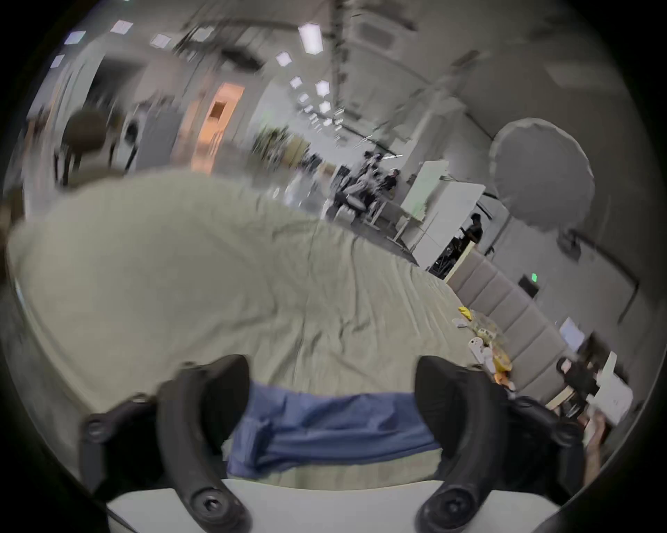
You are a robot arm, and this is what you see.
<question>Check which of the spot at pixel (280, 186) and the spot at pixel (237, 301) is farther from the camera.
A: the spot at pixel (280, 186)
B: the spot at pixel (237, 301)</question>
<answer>A</answer>
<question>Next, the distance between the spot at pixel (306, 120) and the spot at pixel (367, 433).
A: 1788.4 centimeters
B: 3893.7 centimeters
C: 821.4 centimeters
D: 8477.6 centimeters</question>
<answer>C</answer>
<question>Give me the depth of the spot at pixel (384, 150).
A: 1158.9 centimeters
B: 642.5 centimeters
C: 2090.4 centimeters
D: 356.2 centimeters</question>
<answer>B</answer>
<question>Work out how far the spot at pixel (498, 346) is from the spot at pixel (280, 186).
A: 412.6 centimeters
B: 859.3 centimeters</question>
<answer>A</answer>
